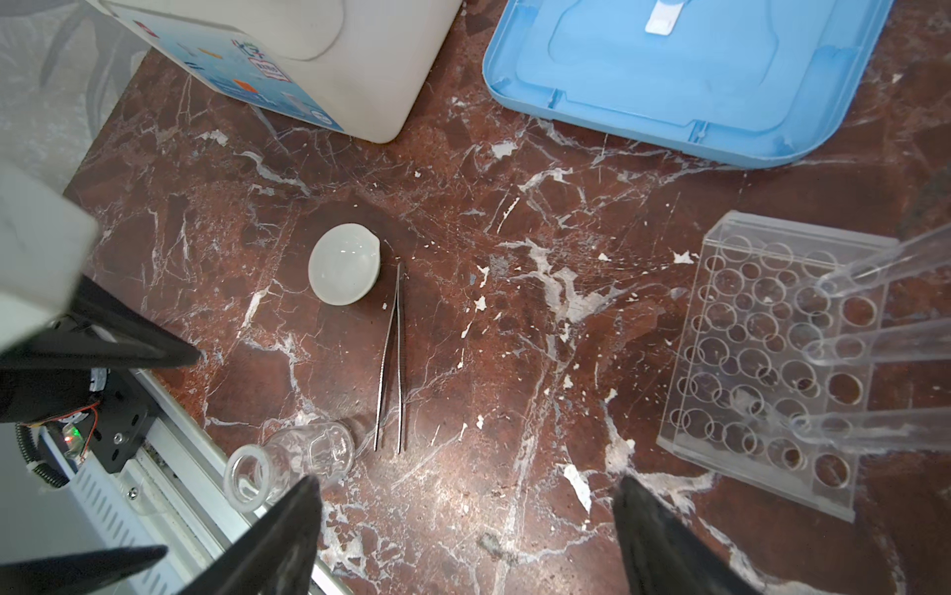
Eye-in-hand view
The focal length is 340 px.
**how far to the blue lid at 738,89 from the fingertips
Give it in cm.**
30.3 cm.

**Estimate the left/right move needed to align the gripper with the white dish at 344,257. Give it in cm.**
Left by 9.7 cm.

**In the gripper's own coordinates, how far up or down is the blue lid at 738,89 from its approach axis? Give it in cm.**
Up by 10.5 cm.

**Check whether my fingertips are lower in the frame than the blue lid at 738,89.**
Yes.

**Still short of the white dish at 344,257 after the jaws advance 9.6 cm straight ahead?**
Yes.

